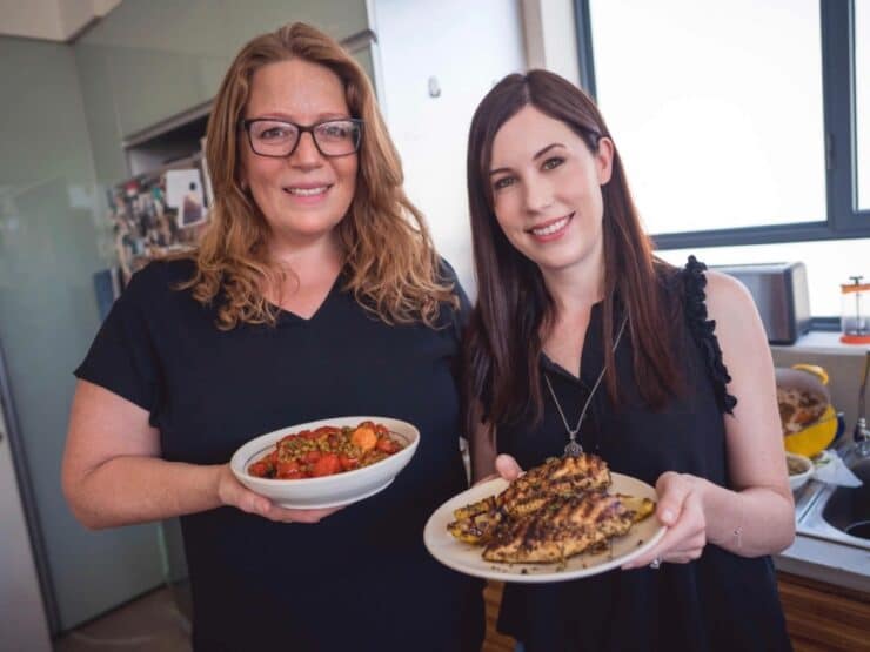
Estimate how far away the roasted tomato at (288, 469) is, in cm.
85.7
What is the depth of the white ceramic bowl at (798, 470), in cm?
160.9
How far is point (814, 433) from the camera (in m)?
1.69
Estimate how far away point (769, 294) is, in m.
1.95
